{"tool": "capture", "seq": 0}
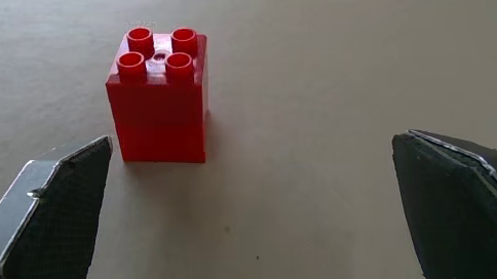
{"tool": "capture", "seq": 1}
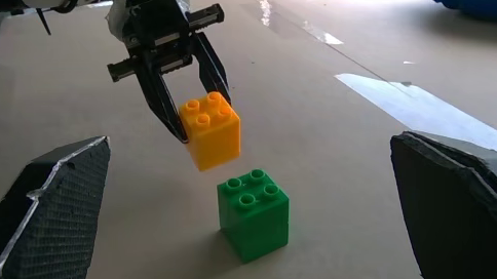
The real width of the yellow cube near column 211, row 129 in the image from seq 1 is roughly 3.5 cm.
